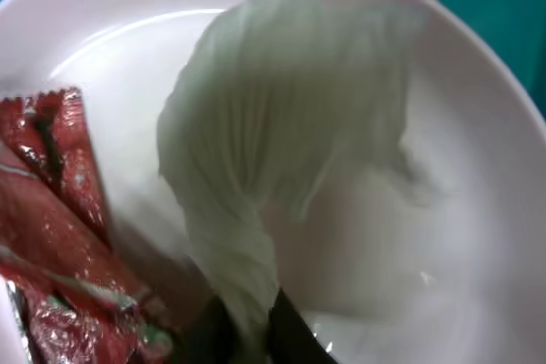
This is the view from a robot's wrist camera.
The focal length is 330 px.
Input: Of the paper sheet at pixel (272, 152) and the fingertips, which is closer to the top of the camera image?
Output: The paper sheet at pixel (272, 152).
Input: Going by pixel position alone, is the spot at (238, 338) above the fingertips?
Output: No.
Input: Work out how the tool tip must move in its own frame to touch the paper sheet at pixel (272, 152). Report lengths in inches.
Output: Right by 0.3 inches, up by 1.6 inches, forward by 0.6 inches.
